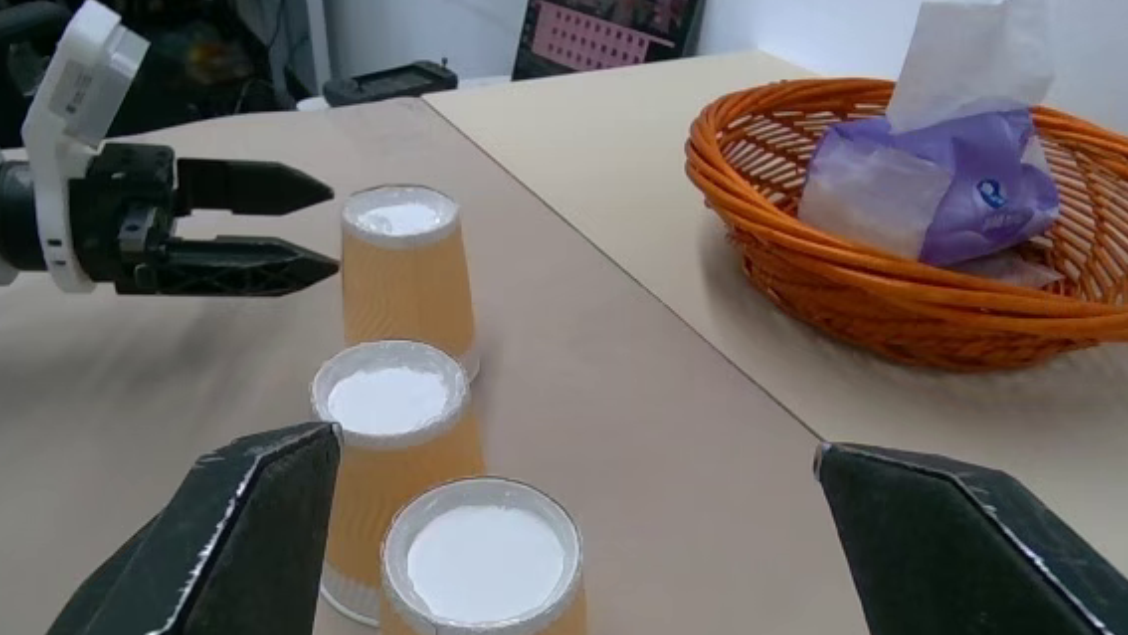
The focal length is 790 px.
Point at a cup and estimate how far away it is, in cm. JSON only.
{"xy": [404, 269], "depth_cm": 33.5}
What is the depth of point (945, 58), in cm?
41.2
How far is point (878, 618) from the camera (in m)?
0.09
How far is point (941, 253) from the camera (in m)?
0.43
